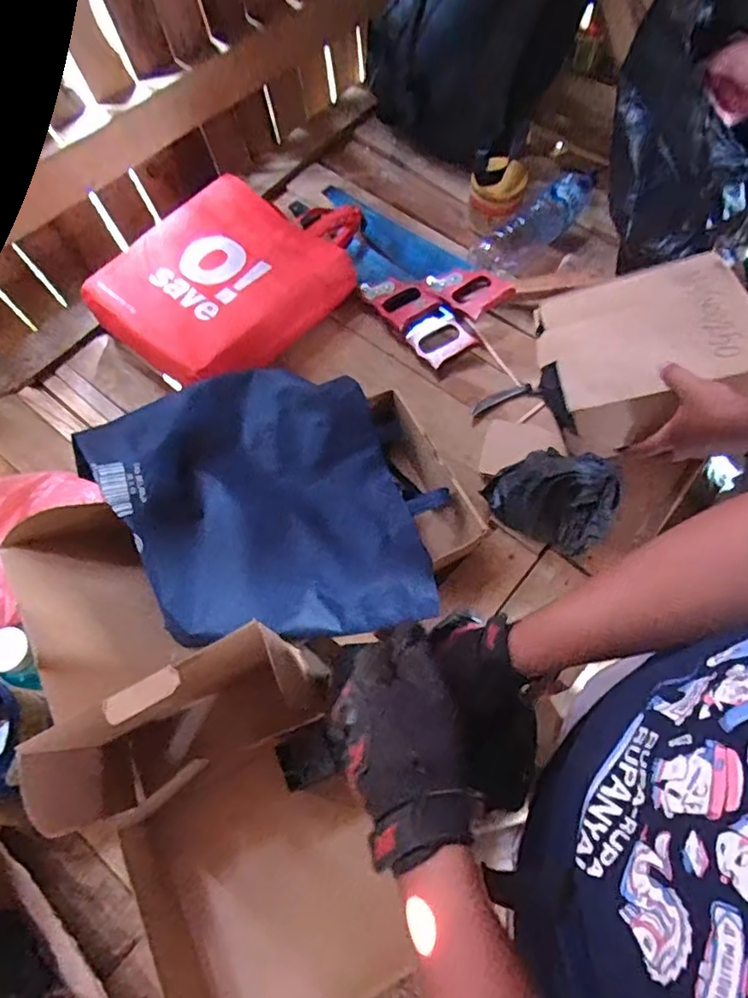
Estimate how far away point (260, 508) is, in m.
0.667
